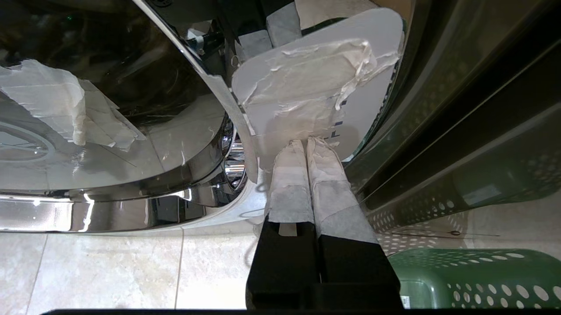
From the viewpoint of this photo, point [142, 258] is 671 millimeters away.
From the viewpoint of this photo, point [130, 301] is 641 millimeters away.
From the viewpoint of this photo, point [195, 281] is 647 millimeters away.
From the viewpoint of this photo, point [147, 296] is 641 millimeters away.
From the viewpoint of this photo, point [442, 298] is 591 millimeters away.
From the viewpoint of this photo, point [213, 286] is 641 millimeters away.
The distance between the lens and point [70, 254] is 682 millimeters.
